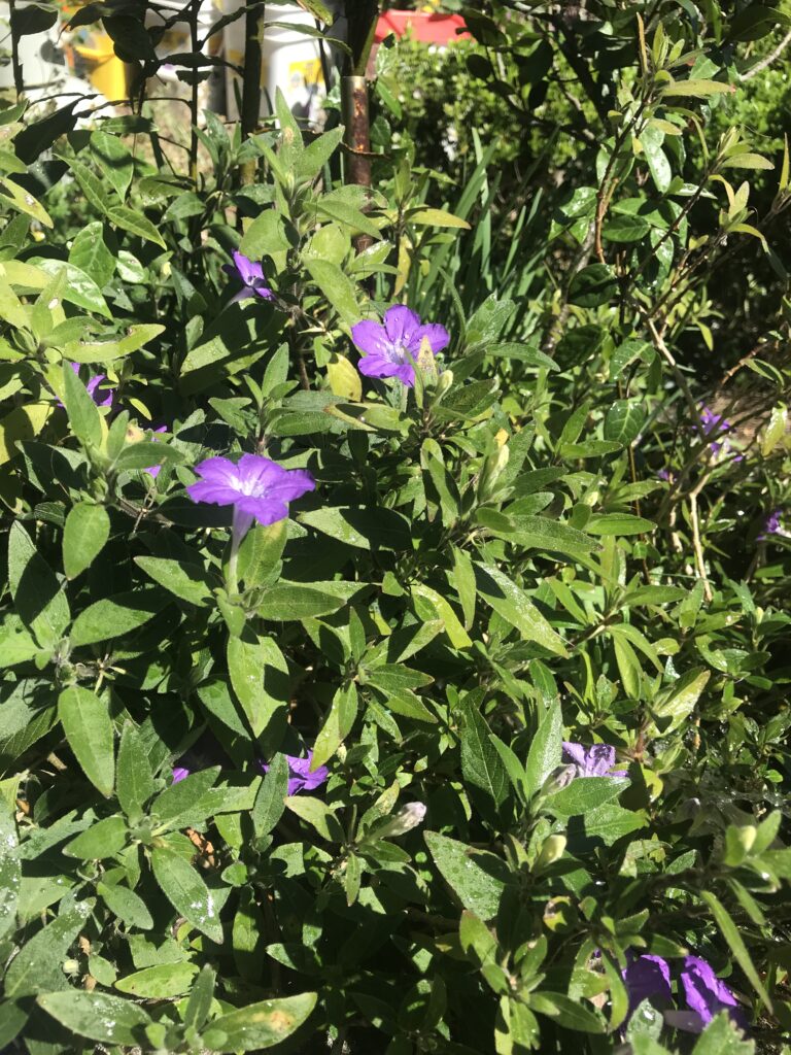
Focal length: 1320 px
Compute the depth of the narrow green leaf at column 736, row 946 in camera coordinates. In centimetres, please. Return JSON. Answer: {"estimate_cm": 41.8}
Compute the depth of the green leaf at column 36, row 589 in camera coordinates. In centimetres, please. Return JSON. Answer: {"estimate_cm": 49.2}
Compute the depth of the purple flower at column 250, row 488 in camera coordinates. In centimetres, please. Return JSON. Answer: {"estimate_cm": 48.7}
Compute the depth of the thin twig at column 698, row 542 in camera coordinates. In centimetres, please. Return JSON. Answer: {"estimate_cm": 70.4}
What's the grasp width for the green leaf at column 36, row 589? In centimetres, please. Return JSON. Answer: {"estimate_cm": 1.8}
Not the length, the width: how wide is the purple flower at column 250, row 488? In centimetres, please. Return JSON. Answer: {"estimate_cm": 4.5}
